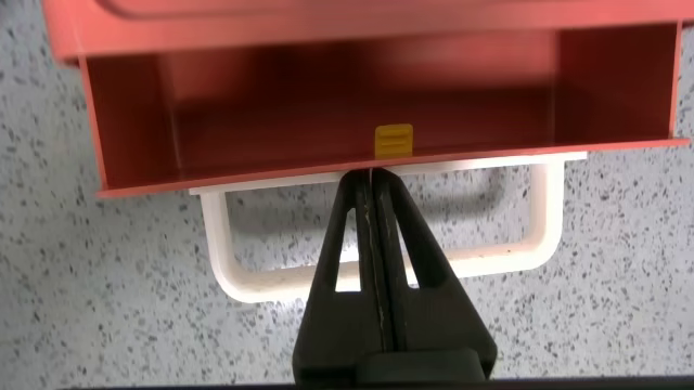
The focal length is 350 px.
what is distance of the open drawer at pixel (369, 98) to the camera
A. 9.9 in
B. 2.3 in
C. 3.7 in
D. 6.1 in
D

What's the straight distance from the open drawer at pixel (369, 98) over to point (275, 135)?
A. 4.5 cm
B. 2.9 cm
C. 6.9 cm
A

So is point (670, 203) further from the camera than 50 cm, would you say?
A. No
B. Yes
A

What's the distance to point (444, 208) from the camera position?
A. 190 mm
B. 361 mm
A

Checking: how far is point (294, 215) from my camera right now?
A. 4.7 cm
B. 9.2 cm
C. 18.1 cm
C

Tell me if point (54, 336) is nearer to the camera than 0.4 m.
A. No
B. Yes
B

